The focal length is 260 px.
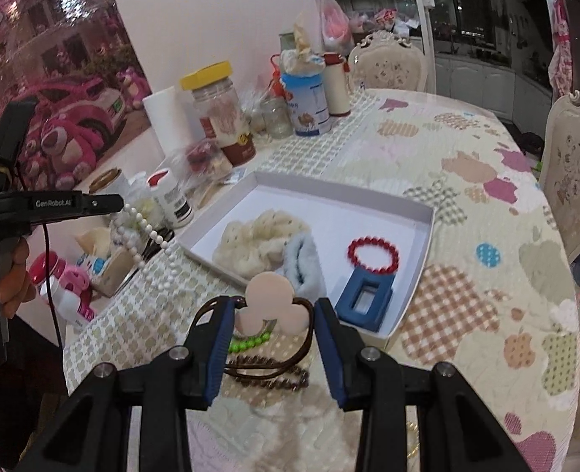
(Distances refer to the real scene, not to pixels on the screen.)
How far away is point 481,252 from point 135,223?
0.593 m

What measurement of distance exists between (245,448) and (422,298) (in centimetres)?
24.8

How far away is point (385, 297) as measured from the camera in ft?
0.807

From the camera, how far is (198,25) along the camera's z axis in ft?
1.722

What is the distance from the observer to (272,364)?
0.246 metres

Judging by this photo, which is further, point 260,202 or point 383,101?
point 383,101

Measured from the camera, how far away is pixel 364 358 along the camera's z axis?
75 millimetres

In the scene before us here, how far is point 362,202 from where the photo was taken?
1.287 ft

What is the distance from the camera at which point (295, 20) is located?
90.5cm

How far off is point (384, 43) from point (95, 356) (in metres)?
1.776

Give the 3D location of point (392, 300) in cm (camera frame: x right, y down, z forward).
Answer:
(11.8, 7.3, 27.3)

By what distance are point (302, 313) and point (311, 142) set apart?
1.830 feet

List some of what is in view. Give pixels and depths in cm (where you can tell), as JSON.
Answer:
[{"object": "green bead bracelet", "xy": [251, 340]}, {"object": "pink flower-shaped ornament", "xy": [274, 299], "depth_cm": 12.5}]

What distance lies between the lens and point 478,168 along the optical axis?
41.2 centimetres

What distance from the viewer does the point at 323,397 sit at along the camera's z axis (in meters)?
0.215

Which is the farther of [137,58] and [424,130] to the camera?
[424,130]

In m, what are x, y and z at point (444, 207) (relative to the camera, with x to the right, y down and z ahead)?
(0.247, -0.045, 0.358)

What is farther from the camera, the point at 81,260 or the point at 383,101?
the point at 383,101
